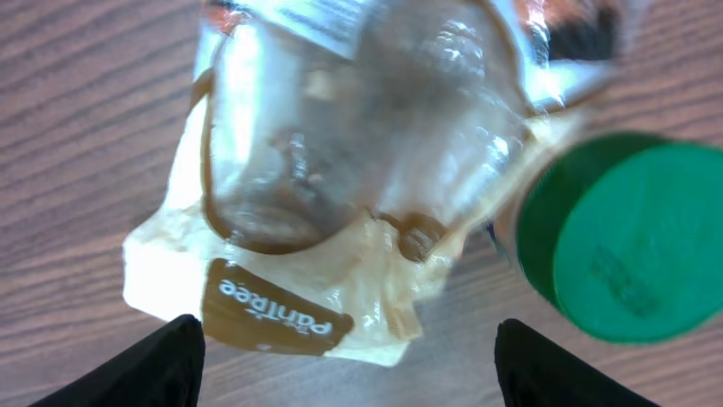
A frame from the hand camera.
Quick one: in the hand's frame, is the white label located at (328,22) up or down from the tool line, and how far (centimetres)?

Up by 7.6cm

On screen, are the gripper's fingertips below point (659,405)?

No

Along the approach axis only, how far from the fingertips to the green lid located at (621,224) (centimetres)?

2.2cm

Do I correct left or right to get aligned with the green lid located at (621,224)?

Right

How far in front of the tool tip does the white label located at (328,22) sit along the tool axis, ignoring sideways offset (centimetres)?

10.3cm

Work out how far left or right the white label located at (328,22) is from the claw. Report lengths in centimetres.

Left by 1.4cm

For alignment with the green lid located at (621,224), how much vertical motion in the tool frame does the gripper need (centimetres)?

Up by 2.1cm

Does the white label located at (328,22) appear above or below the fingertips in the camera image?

Above

